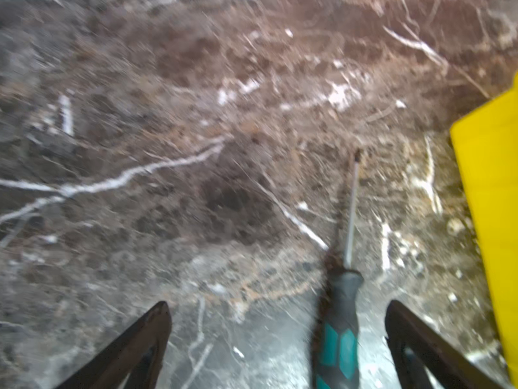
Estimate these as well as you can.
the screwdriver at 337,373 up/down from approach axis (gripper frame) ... 9 centimetres down
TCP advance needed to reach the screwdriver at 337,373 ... 2 centimetres
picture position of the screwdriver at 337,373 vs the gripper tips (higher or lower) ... lower
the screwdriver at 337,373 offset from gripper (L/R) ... 4 centimetres to the right
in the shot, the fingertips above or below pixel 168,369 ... above
